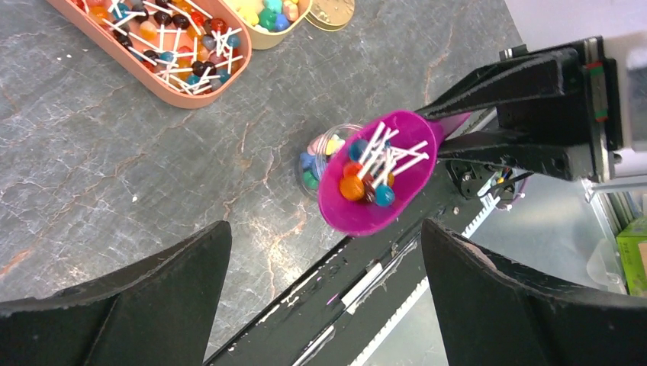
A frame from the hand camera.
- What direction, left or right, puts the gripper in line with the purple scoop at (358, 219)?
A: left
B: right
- B
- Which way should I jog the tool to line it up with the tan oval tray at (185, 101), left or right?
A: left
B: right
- A
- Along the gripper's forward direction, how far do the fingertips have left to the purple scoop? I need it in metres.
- 0.029m
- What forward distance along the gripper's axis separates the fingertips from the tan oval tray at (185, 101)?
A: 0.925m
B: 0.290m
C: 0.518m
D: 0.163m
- D
